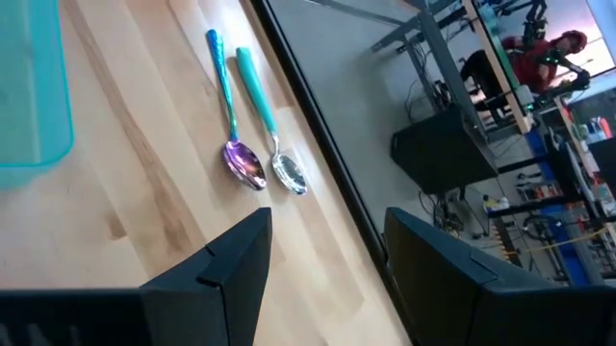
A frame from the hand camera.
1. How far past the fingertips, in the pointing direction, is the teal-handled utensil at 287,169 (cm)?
25
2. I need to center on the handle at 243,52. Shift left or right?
left
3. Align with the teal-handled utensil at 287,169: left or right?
left
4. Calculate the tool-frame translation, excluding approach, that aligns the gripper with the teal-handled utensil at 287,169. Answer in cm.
left by 3 / down by 7
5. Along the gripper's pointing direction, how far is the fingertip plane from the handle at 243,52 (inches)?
12
